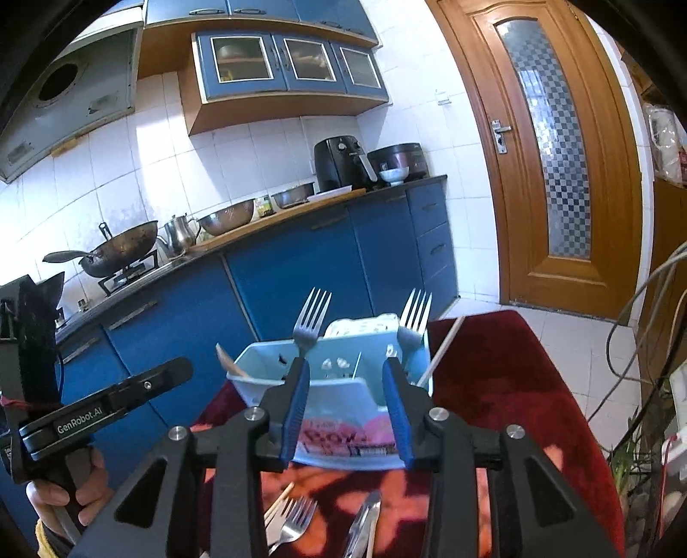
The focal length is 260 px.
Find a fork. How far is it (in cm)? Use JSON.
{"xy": [413, 318], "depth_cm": 23.3}
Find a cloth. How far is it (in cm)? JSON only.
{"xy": [497, 378], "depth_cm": 30.6}
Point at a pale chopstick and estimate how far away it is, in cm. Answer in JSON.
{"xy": [449, 338], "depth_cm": 20.0}
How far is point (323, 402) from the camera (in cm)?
20.5
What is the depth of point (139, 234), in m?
0.586
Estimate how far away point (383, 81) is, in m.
1.202
